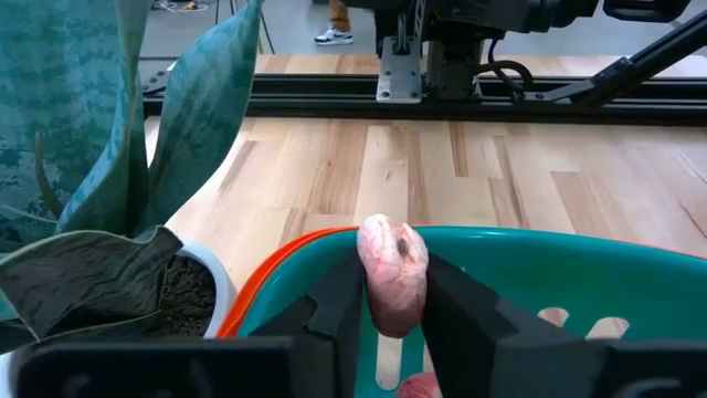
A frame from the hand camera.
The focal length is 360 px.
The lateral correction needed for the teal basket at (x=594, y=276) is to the right.
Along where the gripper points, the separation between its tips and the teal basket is 40mm.
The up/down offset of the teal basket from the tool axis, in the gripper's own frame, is 29mm down.
